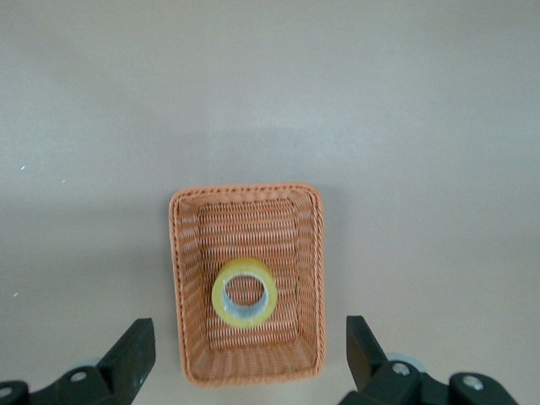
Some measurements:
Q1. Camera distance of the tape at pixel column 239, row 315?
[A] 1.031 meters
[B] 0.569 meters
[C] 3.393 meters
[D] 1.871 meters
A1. B

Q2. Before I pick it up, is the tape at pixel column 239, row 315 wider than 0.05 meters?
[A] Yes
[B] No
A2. A

